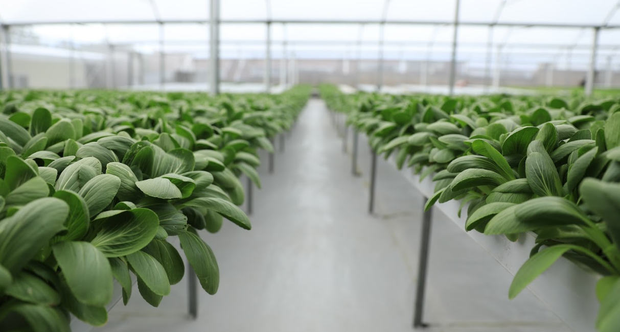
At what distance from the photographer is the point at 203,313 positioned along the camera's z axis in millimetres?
2213

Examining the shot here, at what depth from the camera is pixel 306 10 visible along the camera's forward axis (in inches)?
532

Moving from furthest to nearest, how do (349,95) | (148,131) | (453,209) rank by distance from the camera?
(349,95)
(148,131)
(453,209)

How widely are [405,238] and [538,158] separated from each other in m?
2.34

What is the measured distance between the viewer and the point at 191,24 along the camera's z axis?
42.3 feet

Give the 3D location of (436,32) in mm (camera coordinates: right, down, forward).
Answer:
(5154, -5434, 18109)

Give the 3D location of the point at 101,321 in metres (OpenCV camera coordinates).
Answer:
(-0.34, 0.25, 0.73)

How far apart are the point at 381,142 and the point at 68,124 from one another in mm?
1603

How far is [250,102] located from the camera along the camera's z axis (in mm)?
4492

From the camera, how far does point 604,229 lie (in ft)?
2.68

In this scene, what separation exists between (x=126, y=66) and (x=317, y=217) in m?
18.2

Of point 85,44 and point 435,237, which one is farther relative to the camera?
point 85,44

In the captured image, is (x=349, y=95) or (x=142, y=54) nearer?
(x=349, y=95)

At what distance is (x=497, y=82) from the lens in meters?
17.4

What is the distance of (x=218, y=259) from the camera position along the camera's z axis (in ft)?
9.26

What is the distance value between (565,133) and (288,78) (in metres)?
24.8

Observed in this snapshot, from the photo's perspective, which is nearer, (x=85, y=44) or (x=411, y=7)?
(x=411, y=7)

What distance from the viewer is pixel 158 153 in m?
1.28

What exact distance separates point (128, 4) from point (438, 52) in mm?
13911

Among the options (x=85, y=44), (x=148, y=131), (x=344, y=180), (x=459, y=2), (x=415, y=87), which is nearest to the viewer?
(x=148, y=131)

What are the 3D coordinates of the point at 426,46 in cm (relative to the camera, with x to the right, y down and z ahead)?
(516, -533, 1980)

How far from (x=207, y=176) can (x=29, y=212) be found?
1.78 feet

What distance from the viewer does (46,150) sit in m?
1.36
